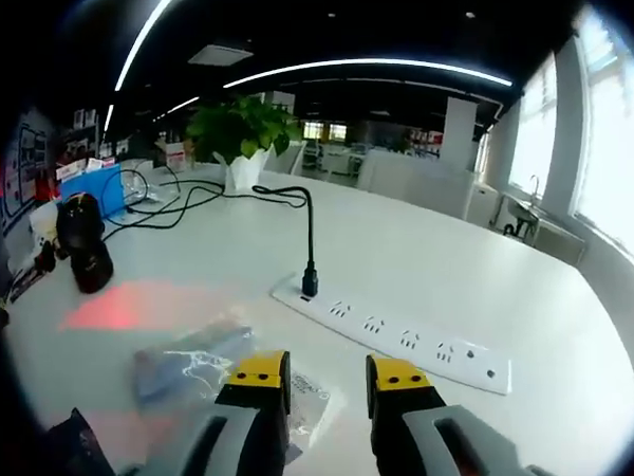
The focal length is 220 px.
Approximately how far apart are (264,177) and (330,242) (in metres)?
0.63

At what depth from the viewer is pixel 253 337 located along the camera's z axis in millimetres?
196

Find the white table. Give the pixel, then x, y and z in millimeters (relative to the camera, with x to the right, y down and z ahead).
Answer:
(430, 261), at (197, 41, 353)

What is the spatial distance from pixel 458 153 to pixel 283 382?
16.982 feet

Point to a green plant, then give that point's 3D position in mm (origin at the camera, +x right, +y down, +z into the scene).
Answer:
[240, 129], at (-216, -297, 541)

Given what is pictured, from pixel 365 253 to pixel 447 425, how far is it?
329mm

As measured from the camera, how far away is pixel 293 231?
0.43m

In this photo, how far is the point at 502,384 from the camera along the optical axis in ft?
0.42

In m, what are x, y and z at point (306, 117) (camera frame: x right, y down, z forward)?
(-0.316, -3.082, 5.180)

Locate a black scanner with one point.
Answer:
(81, 240)

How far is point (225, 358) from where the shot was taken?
16.9 cm

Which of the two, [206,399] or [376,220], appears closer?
[206,399]

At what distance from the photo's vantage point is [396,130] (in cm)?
459.3

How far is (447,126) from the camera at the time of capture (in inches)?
147.51

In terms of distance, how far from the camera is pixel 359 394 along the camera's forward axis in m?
0.15

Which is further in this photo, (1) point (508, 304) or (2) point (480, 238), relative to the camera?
(2) point (480, 238)

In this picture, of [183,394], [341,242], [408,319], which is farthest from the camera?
[341,242]

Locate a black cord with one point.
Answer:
(311, 230)

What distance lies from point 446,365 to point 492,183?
15.393 ft

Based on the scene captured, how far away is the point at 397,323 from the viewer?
0.734 feet

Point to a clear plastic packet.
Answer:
[203,359]

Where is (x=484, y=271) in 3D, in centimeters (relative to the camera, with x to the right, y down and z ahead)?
(31.3, 6.1, 33.3)

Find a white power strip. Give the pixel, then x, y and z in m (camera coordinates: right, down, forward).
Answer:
(393,341), at (0.076, 0.105, 0.200)
